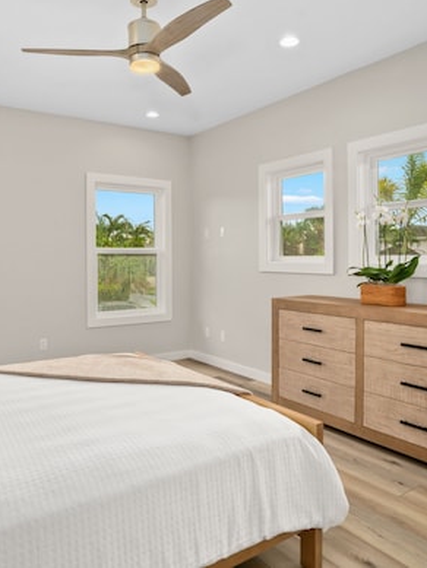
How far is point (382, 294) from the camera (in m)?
3.010
